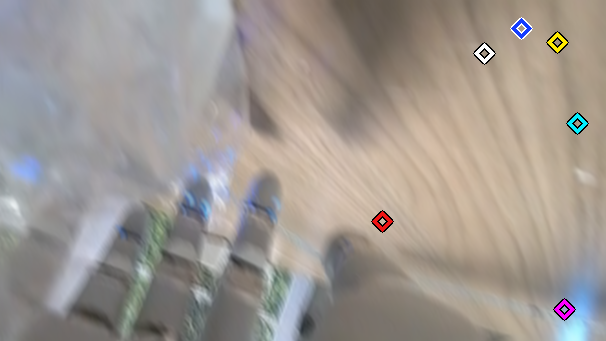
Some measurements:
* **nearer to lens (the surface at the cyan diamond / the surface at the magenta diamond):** The surface at the cyan diamond.
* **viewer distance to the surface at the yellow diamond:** 4.3 in.
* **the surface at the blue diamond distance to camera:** 4.2 in.
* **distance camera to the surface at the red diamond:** 10.6 in.
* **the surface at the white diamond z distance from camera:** 4.6 in.
